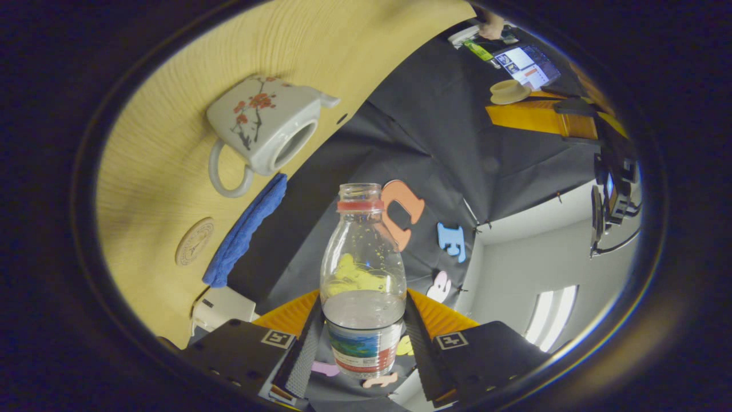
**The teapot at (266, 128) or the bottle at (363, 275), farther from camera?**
The bottle.

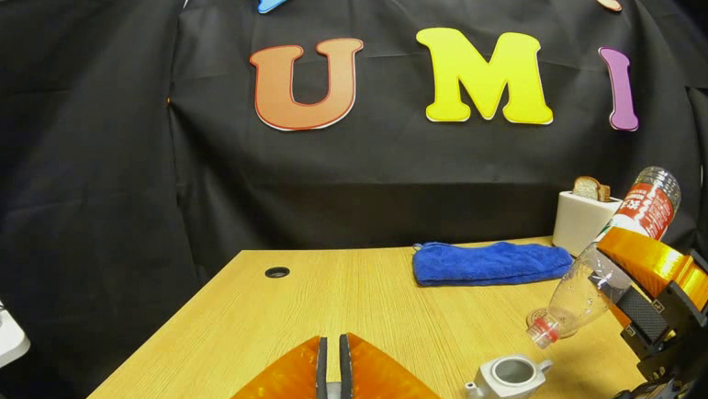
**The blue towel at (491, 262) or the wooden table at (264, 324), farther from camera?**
The blue towel.

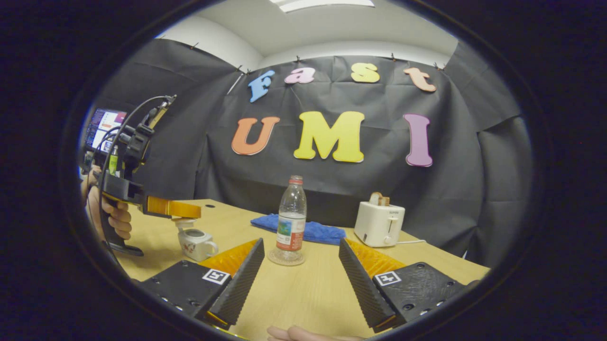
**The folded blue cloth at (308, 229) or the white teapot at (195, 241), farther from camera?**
The folded blue cloth.

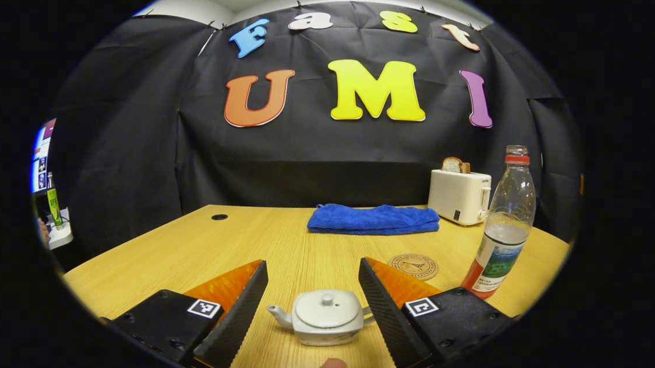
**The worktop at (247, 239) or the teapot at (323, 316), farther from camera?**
The worktop.

